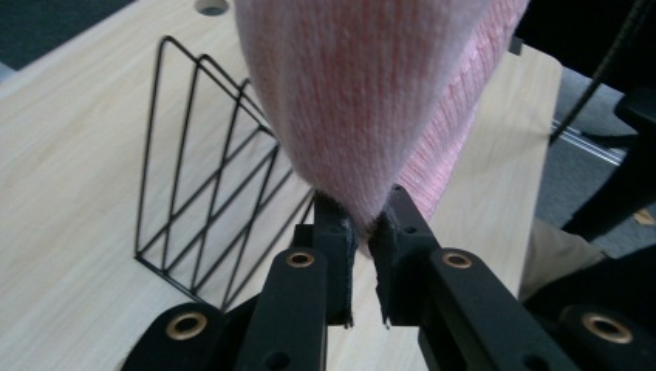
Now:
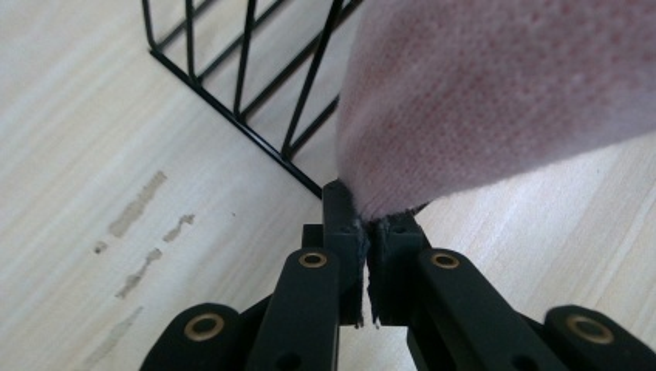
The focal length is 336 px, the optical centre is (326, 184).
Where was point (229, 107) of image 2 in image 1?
[187, 285]
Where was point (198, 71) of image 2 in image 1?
[168, 263]
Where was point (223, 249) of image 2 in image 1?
out of view
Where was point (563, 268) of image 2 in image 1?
[389, 354]
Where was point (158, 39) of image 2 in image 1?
[142, 244]
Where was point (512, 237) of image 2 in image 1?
[359, 340]
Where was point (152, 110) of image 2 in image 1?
[135, 294]
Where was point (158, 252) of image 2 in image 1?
out of view
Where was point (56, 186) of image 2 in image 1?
[66, 356]
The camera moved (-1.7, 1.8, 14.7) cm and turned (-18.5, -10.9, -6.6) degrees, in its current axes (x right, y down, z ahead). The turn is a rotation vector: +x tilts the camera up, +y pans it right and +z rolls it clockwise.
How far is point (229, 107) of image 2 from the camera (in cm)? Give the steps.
Match in image 1: (187, 285)
Lens distortion: small
With the camera's turn undone = (187, 285) rotated by (18.5, 10.9, 6.6) degrees = (257, 160)
Shift in y = 160 - 107 = 53 px
Pixels from centre = 160 - 184 = -24 px
Depth = (focal length * move down - pixels from centre * move ahead) / shift = (336 * 1.8 - (-24) * 14.7) / 53 = (604.8 - (-352.8)) / 53 = 957.6 / 53 = 18.1 cm
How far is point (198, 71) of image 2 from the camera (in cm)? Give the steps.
Match in image 1: (168, 263)
Lens distortion: small
With the camera's turn undone = (168, 263) rotated by (18.5, 10.9, 6.6) degrees = (241, 138)
Shift in y = 138 - 71 = 67 px
Pixels from centre = 138 - 184 = -46 px
Depth = (focal length * move down - pixels from centre * move ahead) / shift = (336 * 1.8 - (-46) * 14.7) / 67 = (604.8 - (-676.2)) / 67 = 1281 / 67 = 19.1 cm
